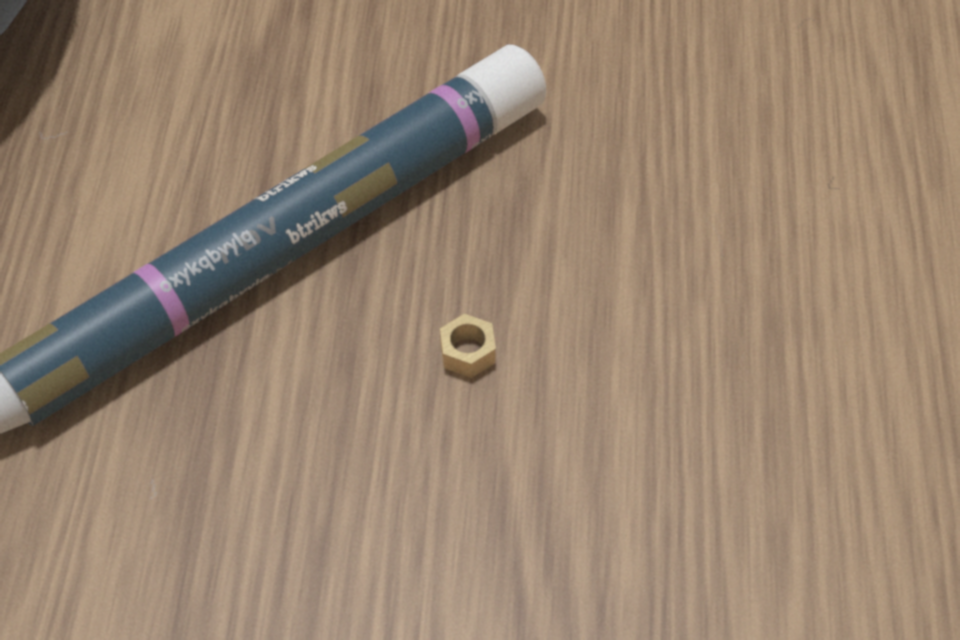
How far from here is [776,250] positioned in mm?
306

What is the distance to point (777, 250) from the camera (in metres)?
0.306

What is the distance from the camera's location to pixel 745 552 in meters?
0.269

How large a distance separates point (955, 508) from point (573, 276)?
8.2 centimetres

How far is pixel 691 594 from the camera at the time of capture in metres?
0.265

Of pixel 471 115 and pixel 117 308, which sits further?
pixel 471 115

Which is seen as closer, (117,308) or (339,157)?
(117,308)

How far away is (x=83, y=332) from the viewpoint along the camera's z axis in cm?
27.9

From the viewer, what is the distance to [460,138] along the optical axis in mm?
311

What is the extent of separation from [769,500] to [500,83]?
0.326 ft

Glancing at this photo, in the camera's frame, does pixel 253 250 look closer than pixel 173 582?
No

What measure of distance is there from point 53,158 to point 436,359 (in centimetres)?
9.3

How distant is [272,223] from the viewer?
0.293 meters

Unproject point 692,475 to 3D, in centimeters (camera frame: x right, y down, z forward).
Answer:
(3.7, 2.7, 27.8)

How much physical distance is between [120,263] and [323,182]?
1.70 inches

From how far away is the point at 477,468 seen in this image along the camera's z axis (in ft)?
0.914

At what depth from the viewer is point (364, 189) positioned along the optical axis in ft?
0.988

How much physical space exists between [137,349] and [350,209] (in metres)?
0.048

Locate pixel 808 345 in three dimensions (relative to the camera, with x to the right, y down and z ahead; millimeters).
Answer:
(61, 5, 294)

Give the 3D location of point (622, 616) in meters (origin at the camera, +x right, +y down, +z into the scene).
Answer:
(0.024, 0.049, 0.262)

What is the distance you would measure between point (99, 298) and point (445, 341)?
0.206 ft
